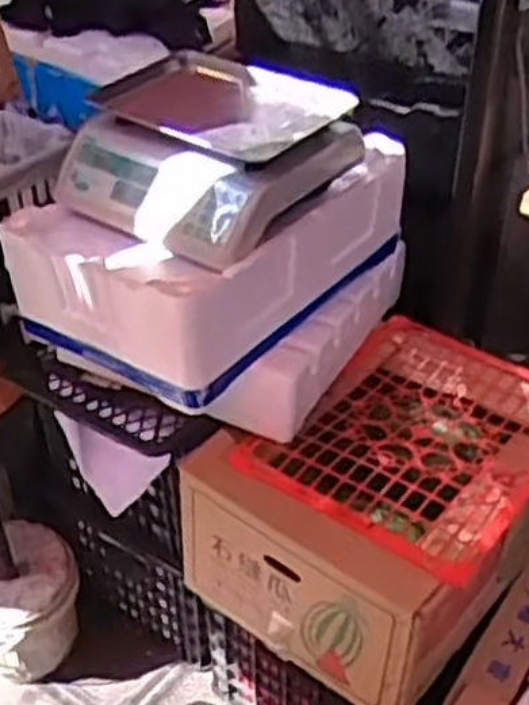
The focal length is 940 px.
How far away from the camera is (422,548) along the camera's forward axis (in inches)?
45.68

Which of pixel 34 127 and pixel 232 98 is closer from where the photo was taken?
pixel 232 98

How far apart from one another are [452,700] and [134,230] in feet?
2.579

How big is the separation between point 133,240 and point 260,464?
1.125ft

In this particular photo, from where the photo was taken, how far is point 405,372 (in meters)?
1.461

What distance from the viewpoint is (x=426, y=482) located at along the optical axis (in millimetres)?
1229

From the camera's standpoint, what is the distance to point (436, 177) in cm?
154.3

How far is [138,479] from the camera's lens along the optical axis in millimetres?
1310

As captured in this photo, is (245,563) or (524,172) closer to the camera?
(245,563)

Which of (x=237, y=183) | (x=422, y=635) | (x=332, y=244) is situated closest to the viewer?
(x=422, y=635)

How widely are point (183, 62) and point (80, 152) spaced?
0.255 m

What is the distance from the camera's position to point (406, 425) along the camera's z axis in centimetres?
135.7

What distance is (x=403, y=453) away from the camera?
4.177 feet

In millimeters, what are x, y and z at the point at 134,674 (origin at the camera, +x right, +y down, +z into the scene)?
(-226, 560, 1590)

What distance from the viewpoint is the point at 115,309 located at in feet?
3.897

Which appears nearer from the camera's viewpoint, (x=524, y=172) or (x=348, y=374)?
(x=348, y=374)

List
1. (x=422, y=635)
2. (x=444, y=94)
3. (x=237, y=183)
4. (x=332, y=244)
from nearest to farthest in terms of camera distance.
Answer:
(x=422, y=635) < (x=237, y=183) < (x=332, y=244) < (x=444, y=94)

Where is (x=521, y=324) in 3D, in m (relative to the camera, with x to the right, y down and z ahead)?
(0.468, -0.049, 1.746)

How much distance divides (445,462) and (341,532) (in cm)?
20.1

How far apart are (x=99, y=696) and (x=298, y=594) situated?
1.817ft

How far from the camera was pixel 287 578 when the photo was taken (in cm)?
118.7

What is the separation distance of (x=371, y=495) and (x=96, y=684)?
66.6 cm

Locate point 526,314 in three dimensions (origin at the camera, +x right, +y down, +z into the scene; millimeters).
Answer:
(477, -67, 1745)
